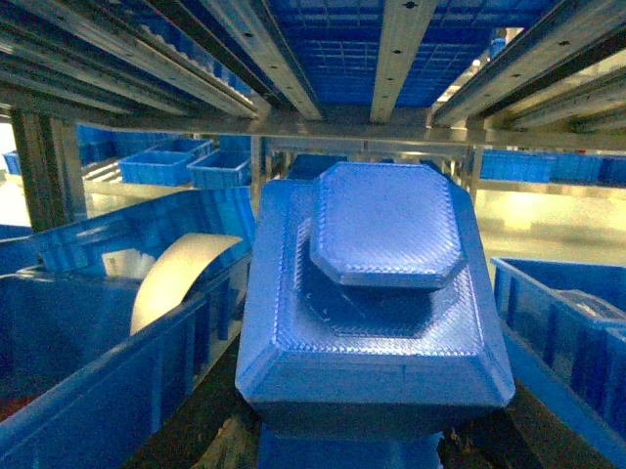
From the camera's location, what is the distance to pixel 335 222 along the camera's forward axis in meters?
0.063

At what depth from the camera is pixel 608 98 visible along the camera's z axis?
0.525 metres

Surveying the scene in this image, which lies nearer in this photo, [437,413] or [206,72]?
[437,413]

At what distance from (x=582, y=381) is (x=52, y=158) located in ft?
3.645

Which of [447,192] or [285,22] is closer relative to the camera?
[447,192]

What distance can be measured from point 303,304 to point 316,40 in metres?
0.468

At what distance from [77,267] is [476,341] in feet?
2.559

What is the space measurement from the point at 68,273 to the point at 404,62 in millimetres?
638

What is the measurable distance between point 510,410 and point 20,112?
3.232 ft

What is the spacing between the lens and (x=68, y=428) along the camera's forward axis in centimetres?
33.9

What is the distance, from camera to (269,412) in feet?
0.224

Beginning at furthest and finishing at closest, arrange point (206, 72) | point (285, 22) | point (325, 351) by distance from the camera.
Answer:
point (206, 72) → point (285, 22) → point (325, 351)

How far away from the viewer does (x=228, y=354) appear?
0.078 m

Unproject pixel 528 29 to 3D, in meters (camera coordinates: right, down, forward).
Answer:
(0.188, -0.197, 0.360)

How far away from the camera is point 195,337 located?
24.61 inches

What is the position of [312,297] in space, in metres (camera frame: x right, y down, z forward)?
(-0.002, 0.009, 0.063)

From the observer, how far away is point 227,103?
729 millimetres

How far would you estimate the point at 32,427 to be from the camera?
294mm

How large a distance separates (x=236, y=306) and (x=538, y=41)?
2.364 feet

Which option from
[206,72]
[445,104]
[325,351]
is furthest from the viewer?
[445,104]

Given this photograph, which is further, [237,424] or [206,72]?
[206,72]

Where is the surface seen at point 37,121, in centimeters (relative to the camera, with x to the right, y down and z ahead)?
(-59.3, -25.6, 82.0)

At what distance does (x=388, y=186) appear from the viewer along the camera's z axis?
70mm
